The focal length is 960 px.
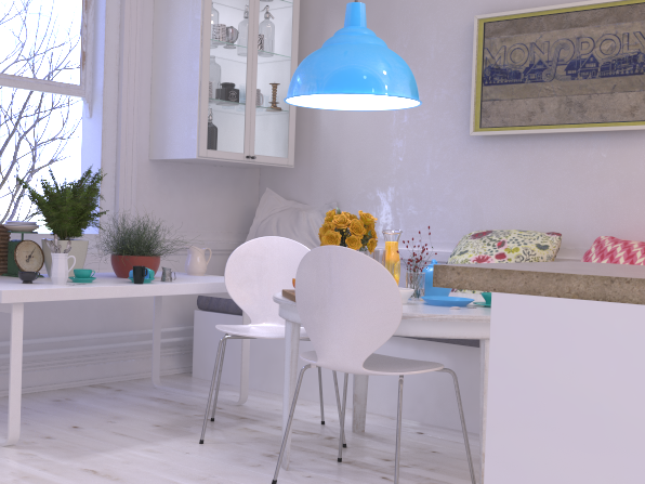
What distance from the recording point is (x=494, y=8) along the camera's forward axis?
16.8 feet

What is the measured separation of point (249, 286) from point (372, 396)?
0.87 meters

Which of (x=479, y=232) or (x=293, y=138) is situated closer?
(x=479, y=232)

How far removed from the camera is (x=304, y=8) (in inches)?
233

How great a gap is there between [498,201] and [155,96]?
198 centimetres

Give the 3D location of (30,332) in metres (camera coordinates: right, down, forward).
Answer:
(-1.49, 0.47, 4.82)

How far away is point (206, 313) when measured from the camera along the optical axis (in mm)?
5390

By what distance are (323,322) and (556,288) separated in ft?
4.80

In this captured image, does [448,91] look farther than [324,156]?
No

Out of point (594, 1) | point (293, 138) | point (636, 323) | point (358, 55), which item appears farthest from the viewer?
point (293, 138)

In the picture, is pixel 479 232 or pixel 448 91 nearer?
pixel 479 232

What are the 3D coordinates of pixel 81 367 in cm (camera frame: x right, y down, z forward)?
(-129, 68, 508)

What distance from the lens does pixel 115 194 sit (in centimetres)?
526

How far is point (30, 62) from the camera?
4.93m

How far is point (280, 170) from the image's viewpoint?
19.8 ft

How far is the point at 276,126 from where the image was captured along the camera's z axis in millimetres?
5655

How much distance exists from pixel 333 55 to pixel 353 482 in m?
1.62

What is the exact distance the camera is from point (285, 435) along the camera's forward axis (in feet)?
11.0

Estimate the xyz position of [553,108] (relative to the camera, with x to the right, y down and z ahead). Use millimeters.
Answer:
(1137, -658, 4852)

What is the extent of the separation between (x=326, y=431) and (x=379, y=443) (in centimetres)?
28

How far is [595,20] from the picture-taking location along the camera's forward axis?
15.5 feet

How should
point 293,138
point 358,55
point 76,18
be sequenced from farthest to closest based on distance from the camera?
point 293,138, point 76,18, point 358,55

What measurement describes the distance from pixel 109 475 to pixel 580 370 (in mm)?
2062
